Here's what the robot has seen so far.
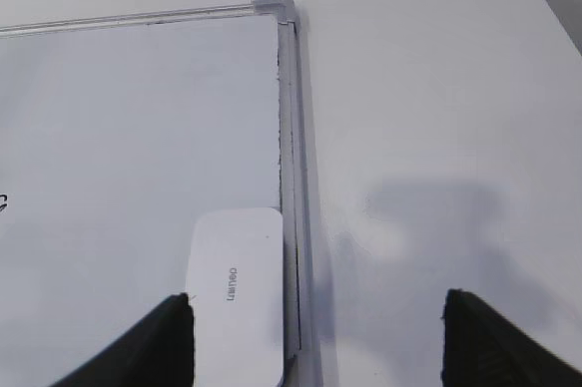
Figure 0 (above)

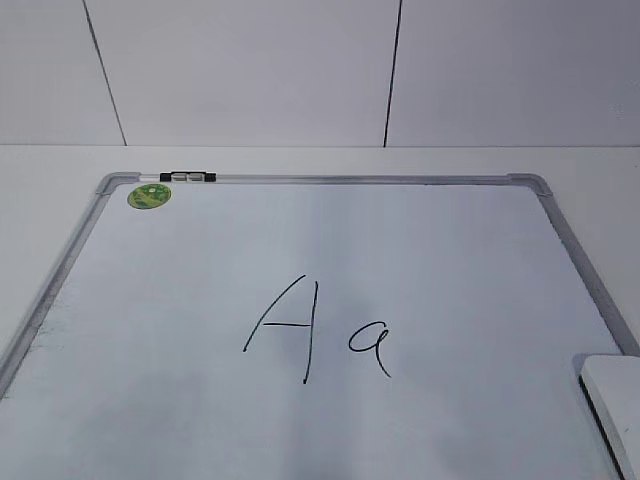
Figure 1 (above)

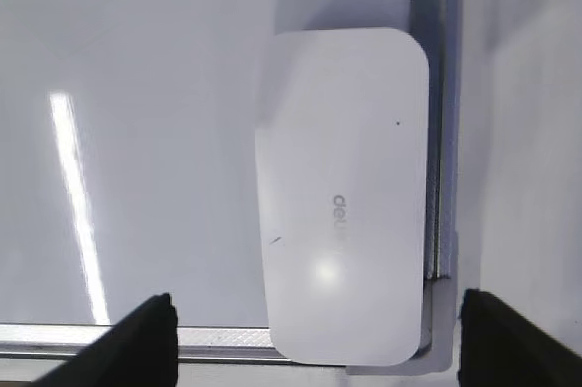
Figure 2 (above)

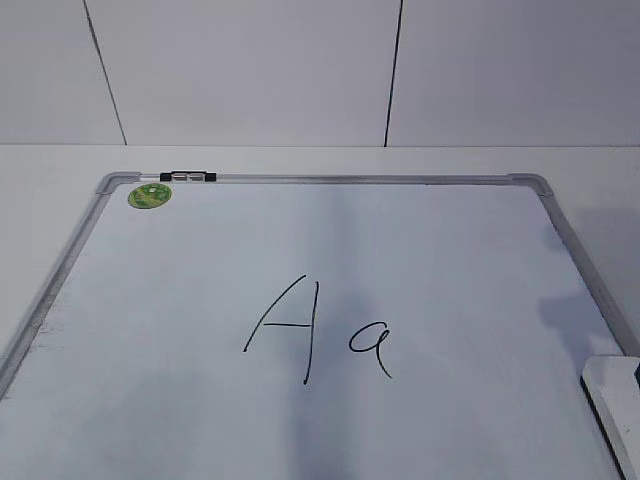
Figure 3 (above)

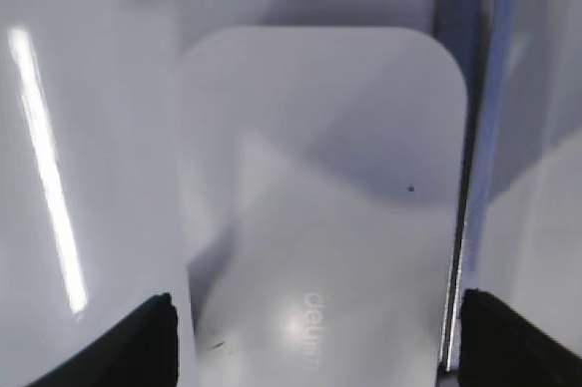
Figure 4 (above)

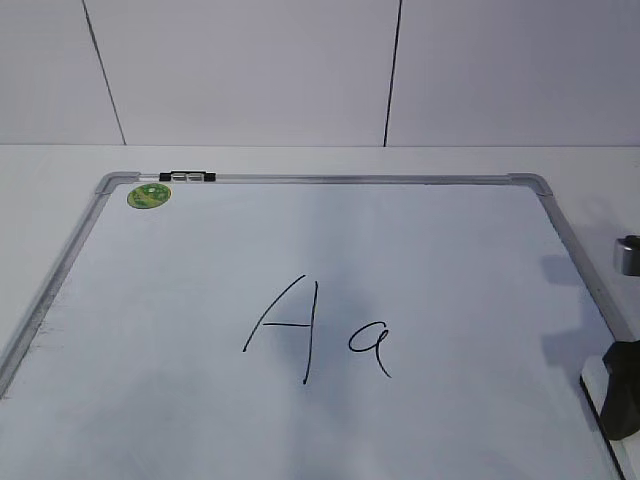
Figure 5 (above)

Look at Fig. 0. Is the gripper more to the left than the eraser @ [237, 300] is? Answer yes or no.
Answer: no
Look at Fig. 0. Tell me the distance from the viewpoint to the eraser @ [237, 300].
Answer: Around 297 mm.
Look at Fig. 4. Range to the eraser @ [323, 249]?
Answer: The depth is 116 mm.
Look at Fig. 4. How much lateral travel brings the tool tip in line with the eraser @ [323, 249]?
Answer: Roughly 2 mm right for the eraser @ [323, 249].
